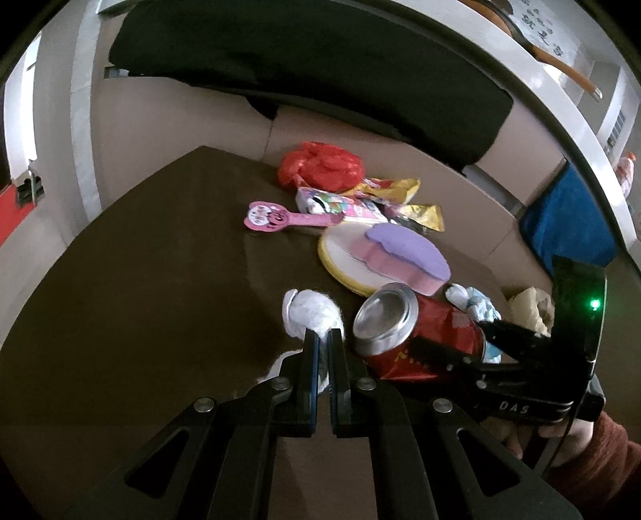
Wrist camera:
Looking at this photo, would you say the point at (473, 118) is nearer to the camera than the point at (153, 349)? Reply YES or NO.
NO.
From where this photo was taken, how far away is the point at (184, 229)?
20.1 centimeters.
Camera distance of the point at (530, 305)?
33.3 centimeters.
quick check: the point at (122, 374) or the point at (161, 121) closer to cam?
The point at (122, 374).
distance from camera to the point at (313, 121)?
30.2 centimeters.
